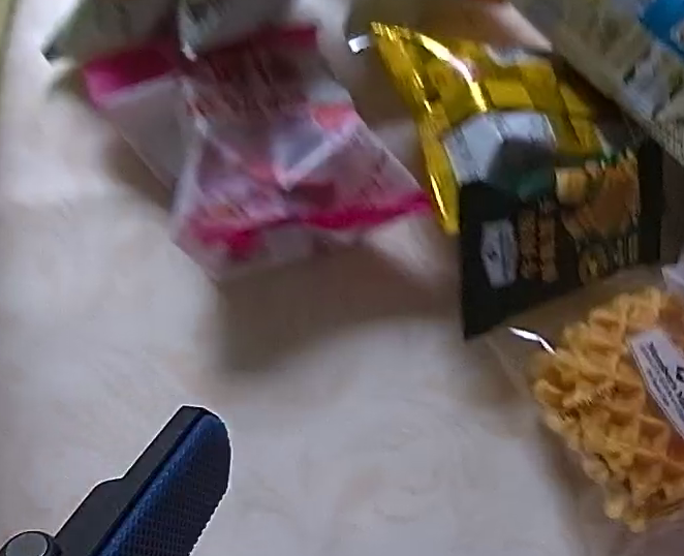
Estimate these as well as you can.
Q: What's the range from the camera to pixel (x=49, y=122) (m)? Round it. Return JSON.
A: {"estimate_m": 0.25}
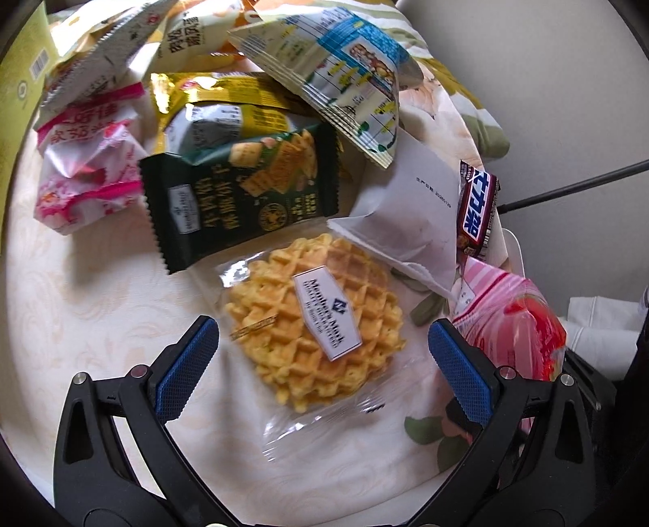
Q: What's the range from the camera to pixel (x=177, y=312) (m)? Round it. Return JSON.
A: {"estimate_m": 0.11}
